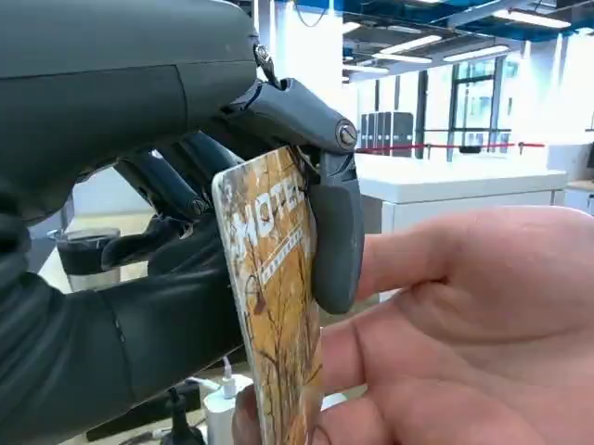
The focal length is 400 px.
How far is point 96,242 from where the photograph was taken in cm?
60.2

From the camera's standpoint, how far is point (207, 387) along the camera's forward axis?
1.376 feet

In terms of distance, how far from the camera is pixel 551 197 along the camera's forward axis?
0.350m

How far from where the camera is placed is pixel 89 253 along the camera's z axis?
599mm
